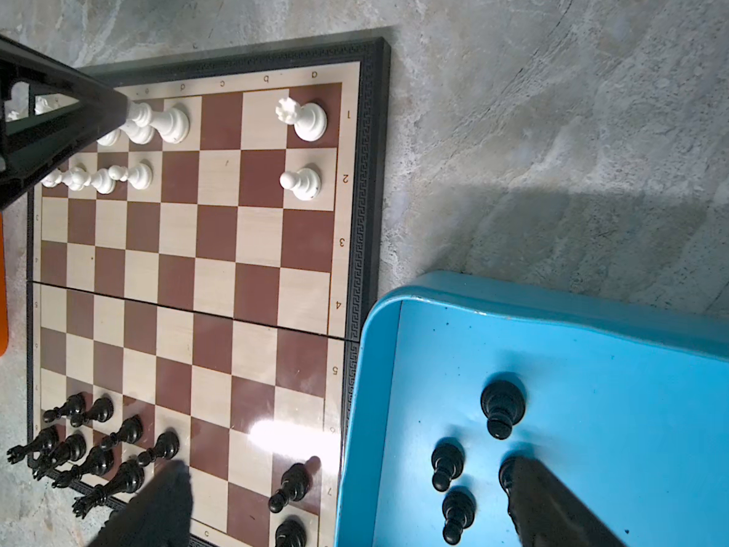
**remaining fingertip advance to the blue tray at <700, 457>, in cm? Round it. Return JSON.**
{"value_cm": 5}

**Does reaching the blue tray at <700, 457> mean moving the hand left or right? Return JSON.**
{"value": "right"}

